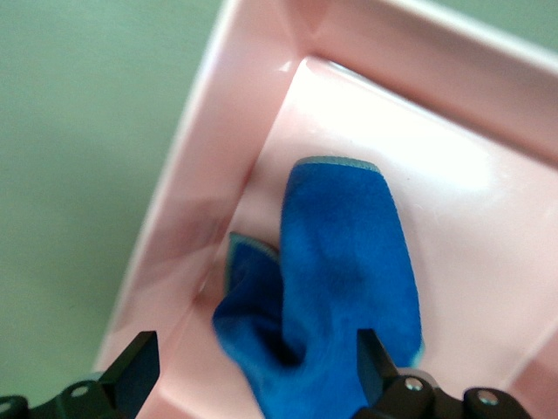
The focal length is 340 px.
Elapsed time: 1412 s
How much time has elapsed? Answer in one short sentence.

The elapsed time is 1412 s.

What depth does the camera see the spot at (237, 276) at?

23.5 cm

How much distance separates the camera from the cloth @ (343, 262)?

19.3 cm

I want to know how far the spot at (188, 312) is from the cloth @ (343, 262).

14.3 cm

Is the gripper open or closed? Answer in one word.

Open

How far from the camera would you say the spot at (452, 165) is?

21.3 cm

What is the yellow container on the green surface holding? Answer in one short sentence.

The container is pink, not yellow, and it holds a blue cloth.

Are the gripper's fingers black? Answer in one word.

Yes

